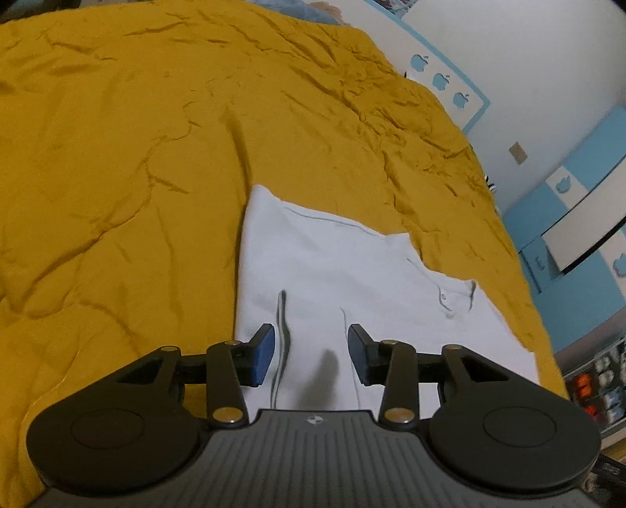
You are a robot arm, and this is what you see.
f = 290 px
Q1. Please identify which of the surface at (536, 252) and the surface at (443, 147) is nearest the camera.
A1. The surface at (443, 147).

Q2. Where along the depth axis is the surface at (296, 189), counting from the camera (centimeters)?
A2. 32.0 centimeters.

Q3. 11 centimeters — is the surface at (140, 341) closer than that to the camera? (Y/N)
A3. N.

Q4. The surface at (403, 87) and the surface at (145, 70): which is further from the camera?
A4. The surface at (403, 87).

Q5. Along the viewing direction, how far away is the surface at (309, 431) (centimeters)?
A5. 5.7 centimeters.

